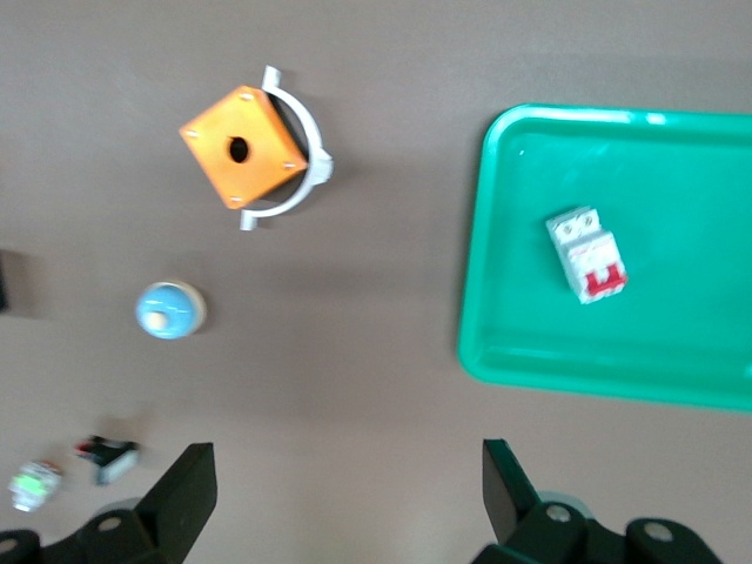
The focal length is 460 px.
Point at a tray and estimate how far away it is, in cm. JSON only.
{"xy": [529, 341], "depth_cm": 46.5}
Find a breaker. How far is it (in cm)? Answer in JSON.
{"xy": [586, 254], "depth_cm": 36.9}
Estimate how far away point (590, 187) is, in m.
0.41
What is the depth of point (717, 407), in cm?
43.6
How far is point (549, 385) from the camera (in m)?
0.45
